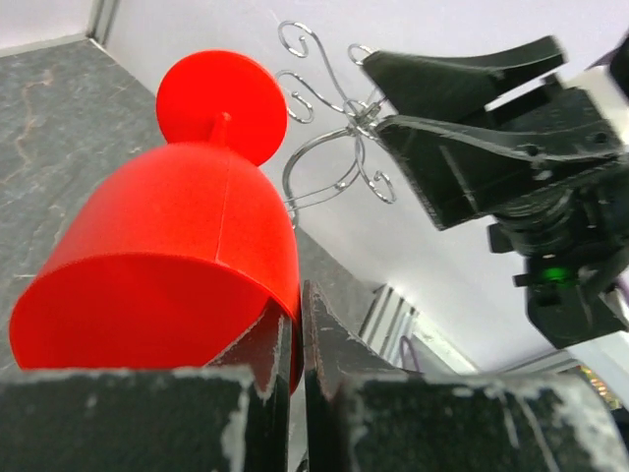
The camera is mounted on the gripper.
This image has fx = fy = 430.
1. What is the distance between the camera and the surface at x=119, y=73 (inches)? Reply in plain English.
The depth of the surface at x=119, y=73 is 29.3 inches.
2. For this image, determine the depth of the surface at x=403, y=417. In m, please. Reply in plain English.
The z-distance from the camera to the surface at x=403, y=417 is 0.032 metres.
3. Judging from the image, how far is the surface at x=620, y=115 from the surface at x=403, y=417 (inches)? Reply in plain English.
The distance of the surface at x=620, y=115 from the surface at x=403, y=417 is about 10.5 inches.
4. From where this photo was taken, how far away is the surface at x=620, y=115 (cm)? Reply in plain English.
Measured from the camera, the surface at x=620, y=115 is 23.2 centimetres away.
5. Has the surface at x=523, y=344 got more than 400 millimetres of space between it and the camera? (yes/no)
yes
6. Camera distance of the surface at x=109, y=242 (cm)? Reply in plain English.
Looking through the camera, the surface at x=109, y=242 is about 10.2 centimetres away.
